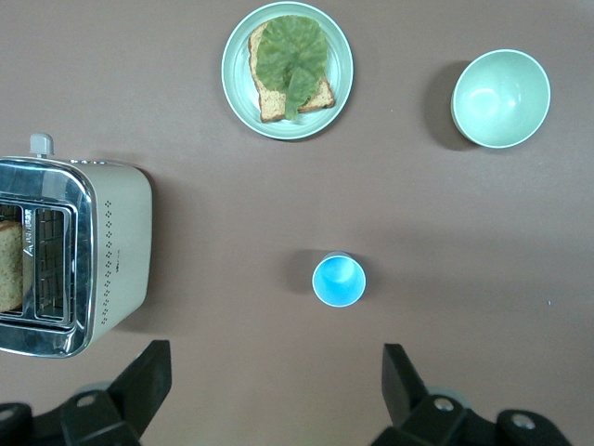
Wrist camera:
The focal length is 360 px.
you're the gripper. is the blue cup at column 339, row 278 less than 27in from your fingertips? yes
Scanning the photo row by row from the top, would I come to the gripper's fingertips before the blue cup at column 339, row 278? no
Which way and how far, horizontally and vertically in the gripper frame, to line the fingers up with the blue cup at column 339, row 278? 2.9in to the right, 2.3in down
